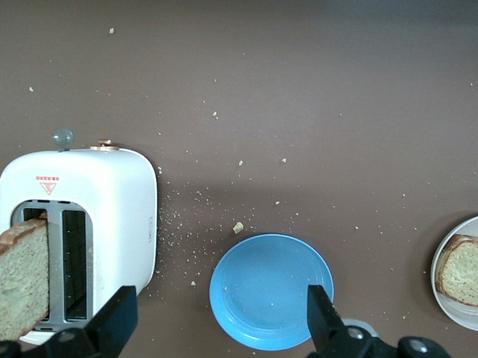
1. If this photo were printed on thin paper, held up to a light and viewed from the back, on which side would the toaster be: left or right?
right
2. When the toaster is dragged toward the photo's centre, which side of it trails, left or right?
left
